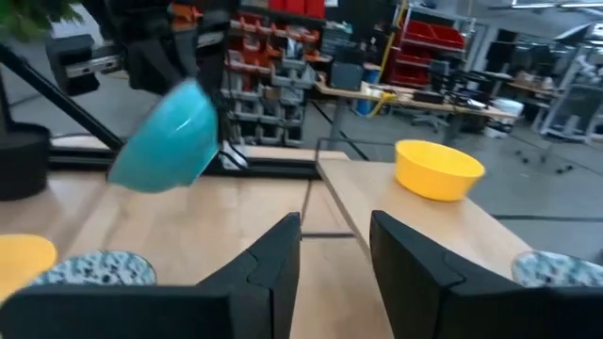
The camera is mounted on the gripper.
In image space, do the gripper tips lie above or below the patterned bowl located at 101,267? In the image, the gripper tips are above the patterned bowl located at 101,267.
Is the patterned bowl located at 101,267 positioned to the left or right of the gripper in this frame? Left, as far as I can tell.
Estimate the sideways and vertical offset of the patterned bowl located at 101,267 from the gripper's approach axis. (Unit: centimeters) The gripper should go 24.5 cm to the left and 17.0 cm down.
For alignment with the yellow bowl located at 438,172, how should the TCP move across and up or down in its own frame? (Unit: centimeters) To line the gripper up with the yellow bowl located at 438,172 in its own frame, it should move 15.8 cm to the right and 7.7 cm down.
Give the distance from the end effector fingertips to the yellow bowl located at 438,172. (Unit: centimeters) Close to 30.9 cm.
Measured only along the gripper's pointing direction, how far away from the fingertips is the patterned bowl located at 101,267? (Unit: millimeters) 186 mm in the pointing direction.
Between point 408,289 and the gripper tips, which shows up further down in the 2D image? Point 408,289 is further down in the 2D image.
